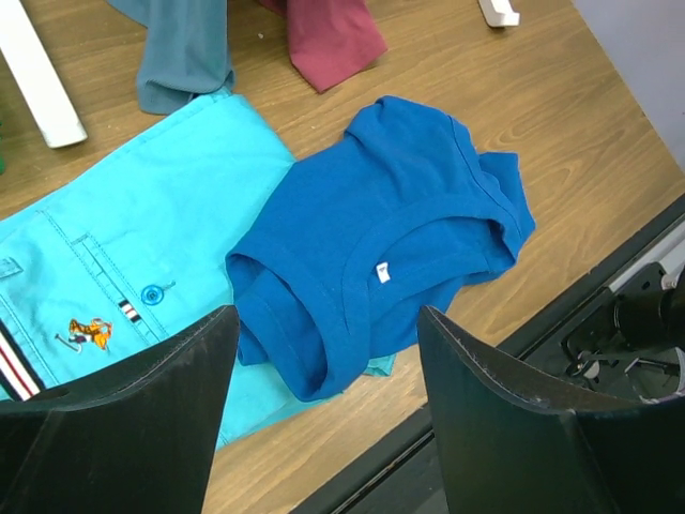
How far back from the lens is the turquoise garment at (118, 246), in millimeters? Answer in JSON.
Answer: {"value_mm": 324}
Is the surface at (543, 286) less than 350 mm out from the lens? Answer in JSON.
Answer: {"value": false}
depth of the surface at (427, 288)
Answer in millimeters. Answer in JSON.
Answer: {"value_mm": 376}
dist the turquoise garment at (118, 246) to the surface at (523, 118), in millimeters? Answer in JSON.
Answer: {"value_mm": 487}
how much further is the surface at (523, 118) than the surface at (34, 33) from the cam
Answer in millimeters. Answer in JSON.
Answer: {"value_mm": 183}
Depth of the surface at (50, 174) from the viewer, in millimeters? Answer in JSON.
Answer: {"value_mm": 347}
